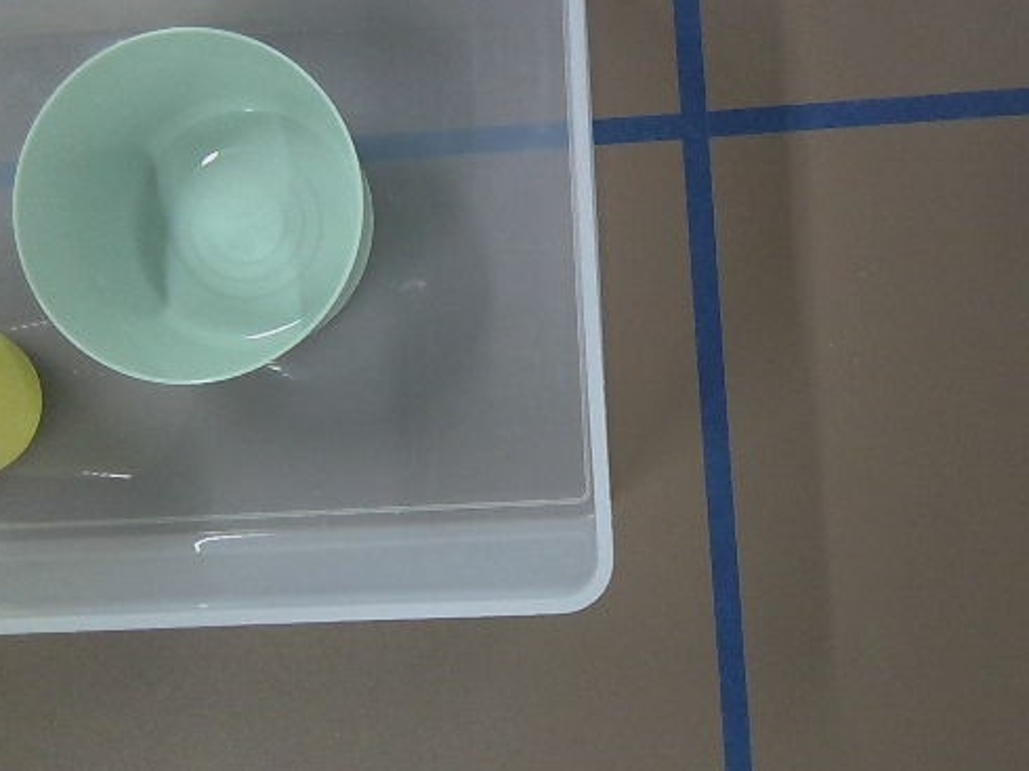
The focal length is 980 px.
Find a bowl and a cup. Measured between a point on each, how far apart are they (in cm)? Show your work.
Bowl: at (190, 202), depth ≈ 37.7 cm
Cup: at (9, 402), depth ≈ 35.3 cm
Gap across the image ≈ 9.3 cm
Depth gap = 37.7 − 35.3 = 2.4 cm
Distance = √(gap across the image² + depth gap²) = √(9.3² + 2.4²) = 9.6 cm
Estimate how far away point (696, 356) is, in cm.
37.0
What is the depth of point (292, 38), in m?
0.38
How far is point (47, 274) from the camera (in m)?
0.33
